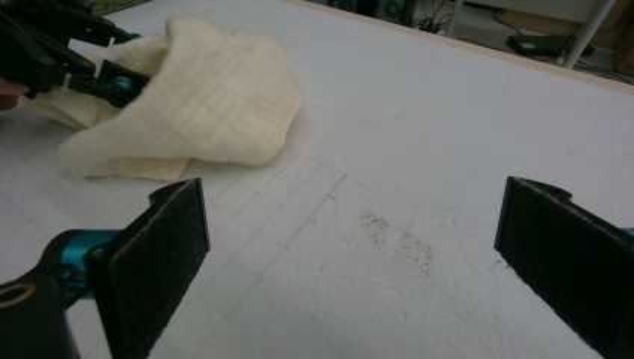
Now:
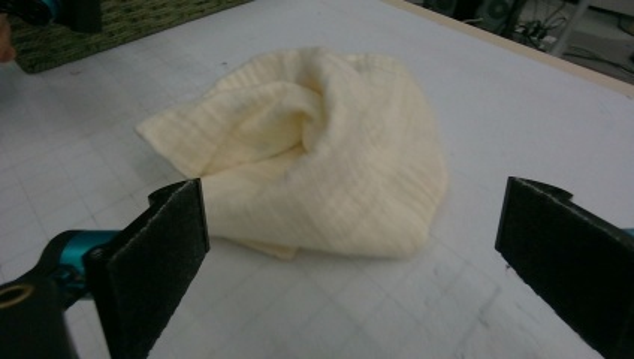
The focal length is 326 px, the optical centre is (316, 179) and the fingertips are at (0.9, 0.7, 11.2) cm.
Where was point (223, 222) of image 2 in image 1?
[100, 141]
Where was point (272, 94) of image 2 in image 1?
[142, 45]
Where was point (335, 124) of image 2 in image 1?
[176, 48]
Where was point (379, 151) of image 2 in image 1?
[237, 80]
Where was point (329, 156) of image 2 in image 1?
[174, 71]
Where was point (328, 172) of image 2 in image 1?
[177, 85]
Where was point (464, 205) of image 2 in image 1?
[322, 128]
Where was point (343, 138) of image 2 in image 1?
[185, 58]
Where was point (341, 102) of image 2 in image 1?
[181, 34]
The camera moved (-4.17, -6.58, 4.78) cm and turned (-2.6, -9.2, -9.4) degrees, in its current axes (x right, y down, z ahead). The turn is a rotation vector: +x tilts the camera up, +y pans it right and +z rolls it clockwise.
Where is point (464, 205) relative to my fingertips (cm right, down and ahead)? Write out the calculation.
Match in image 1: (322, 128)
Lens distortion: small
Without the rotation = (322, 128) rotated by (2.6, 9.2, 9.4) degrees = (385, 118)
Parallax in y = 118 − 205 = -87 px
Pixels from centre = 118 − 179 = -61 px
Depth = (focal length × move down − pixels from centre × move ahead) ÷ parallax = (326 × (-6.58) − (-61) × 4.78) ÷ (-87) = (-2145.08 − (-291.58)) ÷ (-87) = -1853.5 ÷ (-87) = 21.3 cm
Right of the camera = (x − centre x) × depth ÷ focal length = (464 − 316) × 21.3 ÷ 326 = 9.7 cm
Down from the camera = (y − centre y) × depth ÷ focal length = (205 − 179) × 21.3 ÷ 326 = 1.7 cm
Offset = (right, down, depth) − fingertips = (9.7, 1.7, 21.3) − (0.9, 0.7, 11.2) = (8.8, 1.0, 10.1) cm
Between the fingers? no
